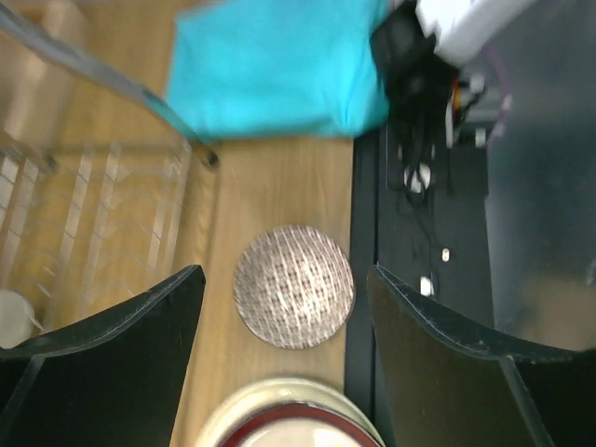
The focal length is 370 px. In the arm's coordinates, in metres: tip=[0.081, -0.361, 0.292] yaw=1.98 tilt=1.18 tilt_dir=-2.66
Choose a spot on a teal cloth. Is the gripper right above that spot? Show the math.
Teal cloth: at (262, 67)
Spot straight below the gripper: (334, 313)
Offset right in the picture ≈ -0.090 m
Offset up in the picture ≈ 0.328 m
Picture right, in the arm's axes = (cos(yaw), sin(yaw)) = (cos(1.98), sin(1.98)) = (-0.398, 0.917)
Picture up, in the arm's axes = (-sin(yaw), cos(yaw)) = (-0.917, -0.398)
Move = offset right × picture right + offset up × picture up = -0.090 × (-0.398, 0.917) + 0.328 × (-0.917, -0.398) = (-0.265, -0.213) m
New position = tip + move = (0.081, -0.361) + (-0.265, -0.213) = (-0.184, -0.574) m
Length of the move = √((-0.265)² + (-0.213)²) = 0.340 m
Lined up (within 0.02 m)? 0.340 ≥ 0.02, so no
